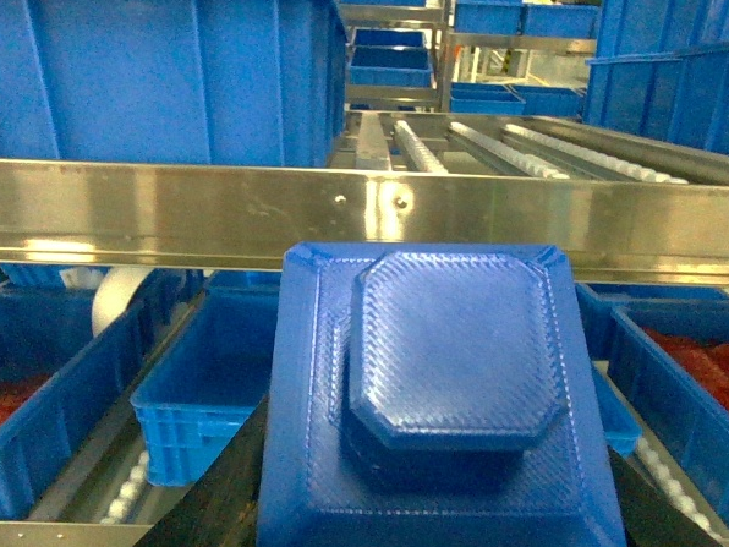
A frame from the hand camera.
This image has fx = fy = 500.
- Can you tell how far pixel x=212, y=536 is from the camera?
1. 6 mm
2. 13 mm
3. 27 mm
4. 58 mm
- 4. 58 mm
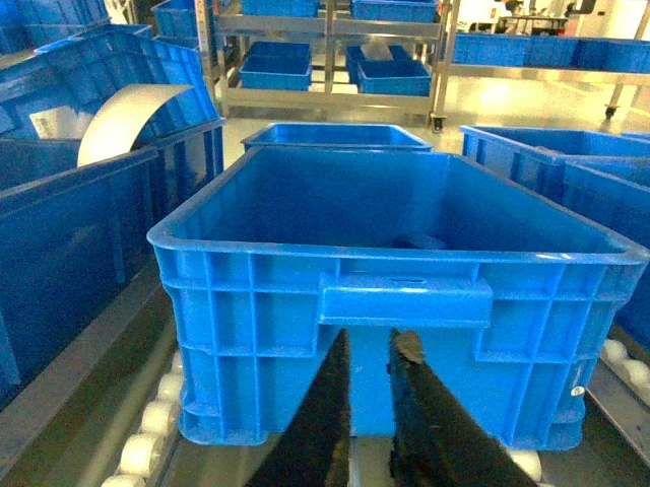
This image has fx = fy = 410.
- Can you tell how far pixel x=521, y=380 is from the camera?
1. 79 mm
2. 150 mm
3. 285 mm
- 3. 285 mm
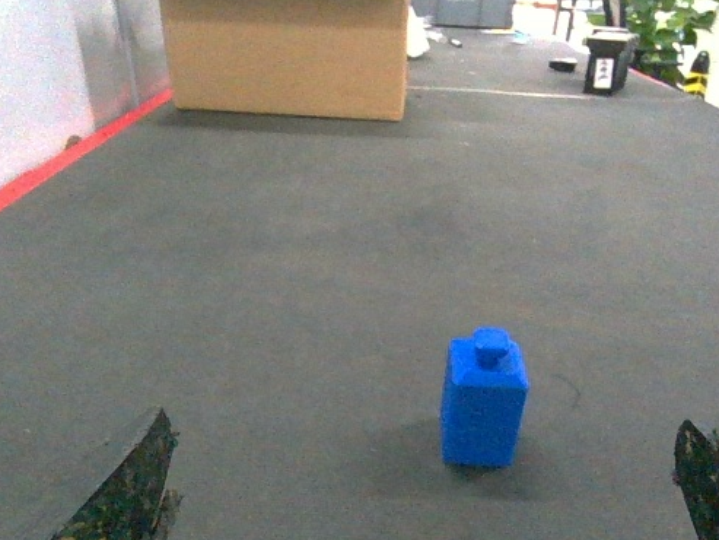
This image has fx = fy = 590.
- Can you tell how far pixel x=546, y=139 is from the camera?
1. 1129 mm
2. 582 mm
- 1. 1129 mm
